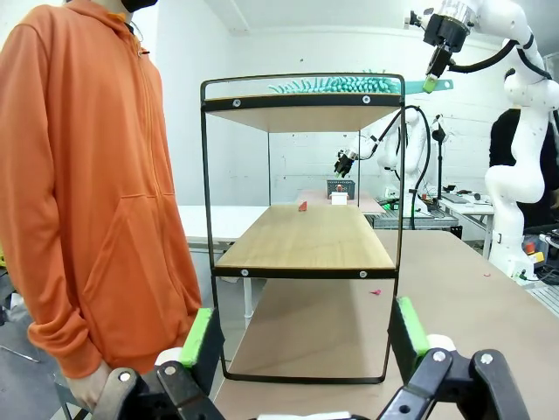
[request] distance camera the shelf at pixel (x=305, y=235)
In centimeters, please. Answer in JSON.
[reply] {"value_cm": 44}
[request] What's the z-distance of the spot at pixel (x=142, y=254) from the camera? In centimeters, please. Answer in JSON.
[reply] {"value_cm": 49}
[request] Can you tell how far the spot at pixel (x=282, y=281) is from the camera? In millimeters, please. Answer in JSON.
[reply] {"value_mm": 691}
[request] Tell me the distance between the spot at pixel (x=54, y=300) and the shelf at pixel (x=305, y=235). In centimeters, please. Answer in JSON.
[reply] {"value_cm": 38}
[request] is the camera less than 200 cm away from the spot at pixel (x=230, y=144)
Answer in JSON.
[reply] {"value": false}
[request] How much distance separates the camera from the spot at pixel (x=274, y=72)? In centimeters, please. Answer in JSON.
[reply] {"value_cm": 335}
